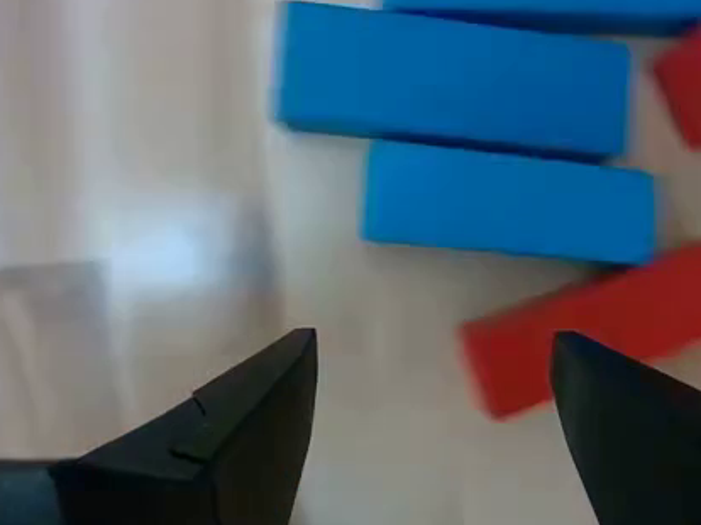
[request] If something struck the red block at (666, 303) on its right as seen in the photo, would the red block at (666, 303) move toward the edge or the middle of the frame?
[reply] the middle
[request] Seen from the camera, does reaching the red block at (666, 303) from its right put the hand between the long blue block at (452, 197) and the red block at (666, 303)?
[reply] no
